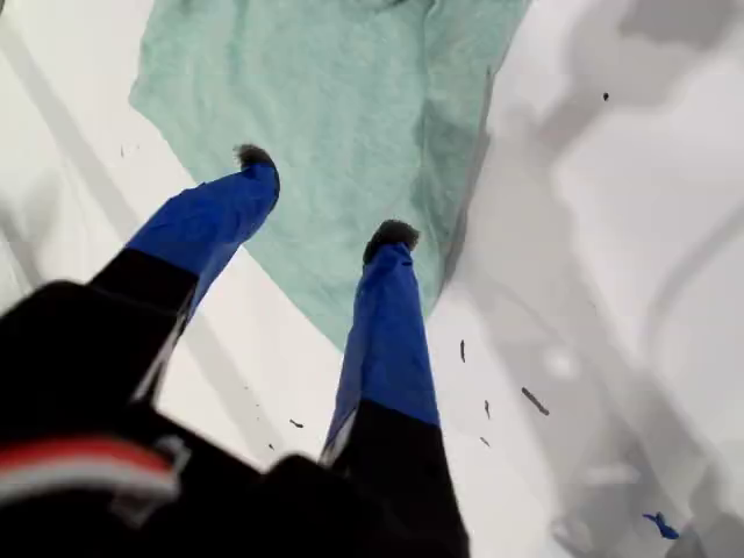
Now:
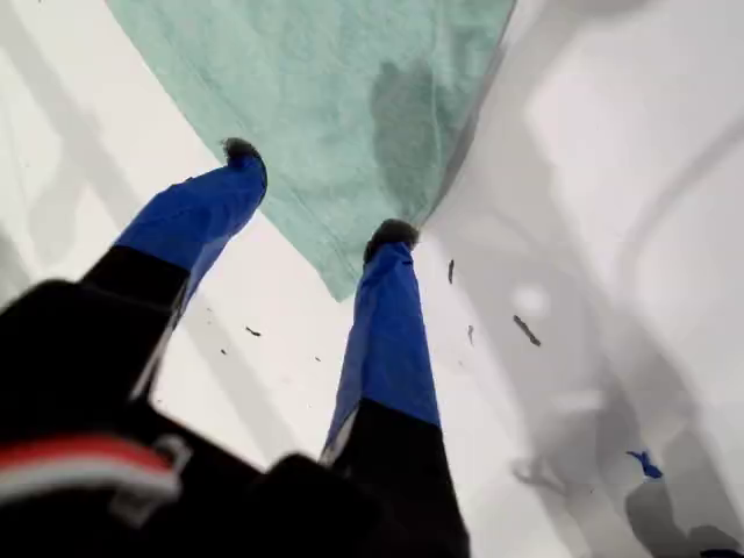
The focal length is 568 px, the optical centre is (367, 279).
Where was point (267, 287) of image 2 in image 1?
[307, 380]
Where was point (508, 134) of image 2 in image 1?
[497, 229]
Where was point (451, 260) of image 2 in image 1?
[461, 341]
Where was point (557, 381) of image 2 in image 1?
[569, 448]
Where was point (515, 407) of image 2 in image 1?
[535, 478]
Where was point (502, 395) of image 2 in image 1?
[522, 467]
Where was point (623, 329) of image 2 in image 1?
[618, 391]
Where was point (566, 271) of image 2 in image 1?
[561, 342]
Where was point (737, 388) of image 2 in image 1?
[727, 439]
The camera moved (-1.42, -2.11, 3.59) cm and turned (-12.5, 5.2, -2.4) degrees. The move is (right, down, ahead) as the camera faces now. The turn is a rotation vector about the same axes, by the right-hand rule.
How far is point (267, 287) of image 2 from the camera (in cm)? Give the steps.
In image 1: (307, 380)
Lens distortion: small
Without the rotation = (307, 380) rotated by (12.5, -5.2, 2.4) degrees = (254, 252)
Shift in y = 252 − 287 = -35 px
Pixels from centre = 252 − 279 = -27 px
Depth = (focal length × move down − pixels from centre × move ahead) ÷ shift = (568 × (-2.11) − (-27) × 3.59) ÷ (-35) = (-1198.48 − (-96.93)) ÷ (-35) = -1101.55 ÷ (-35) = 31.5 cm
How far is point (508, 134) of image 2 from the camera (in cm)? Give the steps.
In image 1: (497, 229)
Lens distortion: small
Without the rotation = (497, 229) rotated by (12.5, -5.2, 2.4) degrees = (453, 106)
Shift in x = 453 − 508 = -55 px
Pixels from centre = 453 − 367 = 86 px
Depth = (focal length × move right − pixels from centre × move ahead) ÷ shift = (568 × (-1.42) − 86 × 3.59) ÷ (-55) = (-806.56 − 308.74) ÷ (-55) = -1115.3 ÷ (-55) = 20.3 cm
